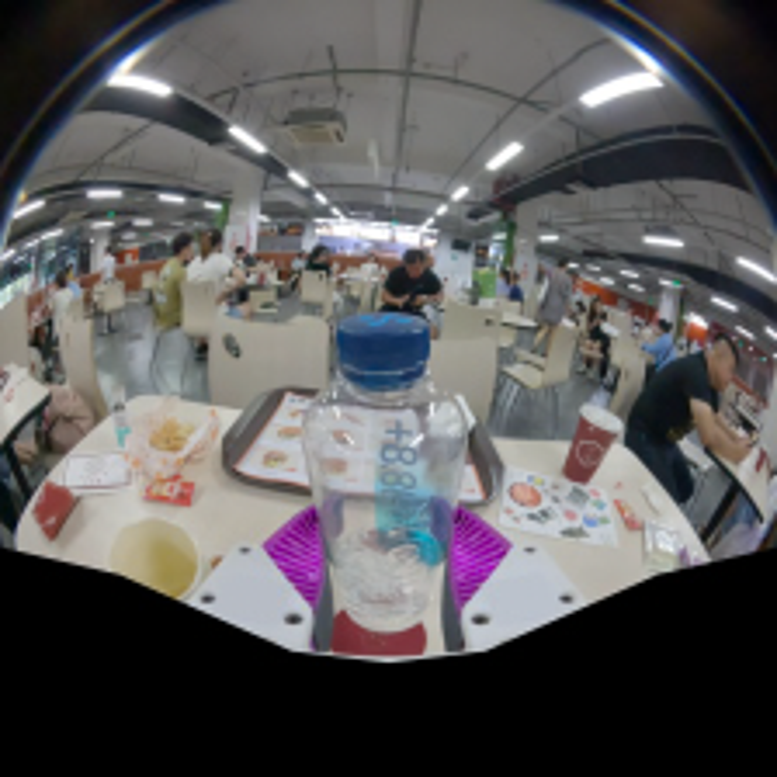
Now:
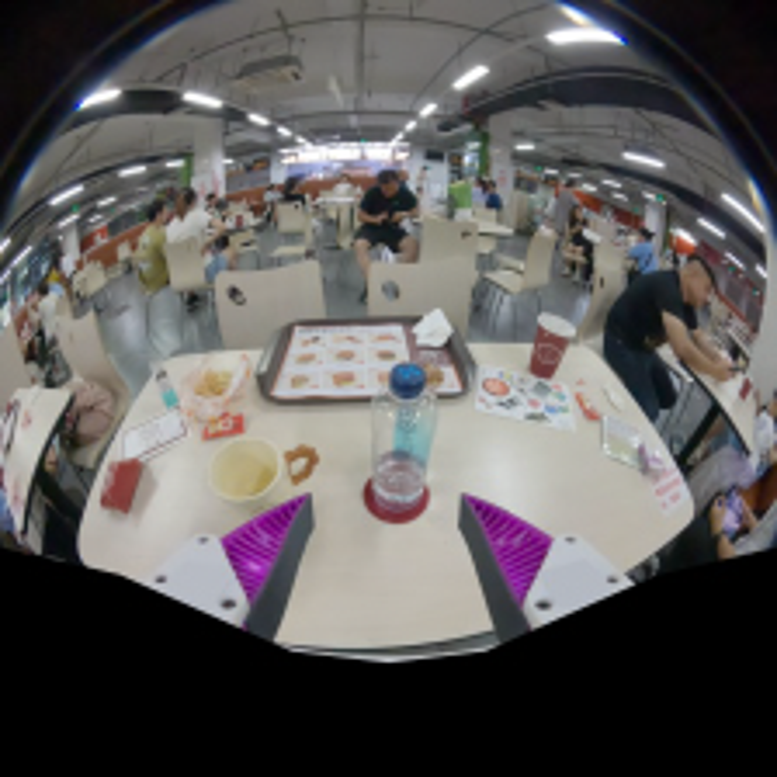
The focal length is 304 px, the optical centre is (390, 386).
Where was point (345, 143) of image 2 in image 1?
[377, 222]
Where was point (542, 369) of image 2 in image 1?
[579, 472]
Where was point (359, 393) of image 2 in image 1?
[348, 488]
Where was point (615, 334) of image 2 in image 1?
[639, 429]
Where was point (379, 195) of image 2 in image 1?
[404, 275]
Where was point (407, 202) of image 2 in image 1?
[431, 286]
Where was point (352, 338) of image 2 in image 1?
[352, 417]
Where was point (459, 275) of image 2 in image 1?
[482, 360]
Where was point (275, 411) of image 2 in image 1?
[236, 489]
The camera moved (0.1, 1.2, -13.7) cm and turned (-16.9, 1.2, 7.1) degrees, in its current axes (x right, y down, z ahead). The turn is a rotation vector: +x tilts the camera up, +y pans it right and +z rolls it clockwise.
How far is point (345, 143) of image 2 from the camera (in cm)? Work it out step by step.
Match in image 1: (377, 222)
Lens distortion: too large to triangulate
Depth: about 523.7 cm
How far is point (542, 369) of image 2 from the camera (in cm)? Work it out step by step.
Match in image 1: (579, 472)
Lens distortion: too large to triangulate
Depth: about 60.4 cm
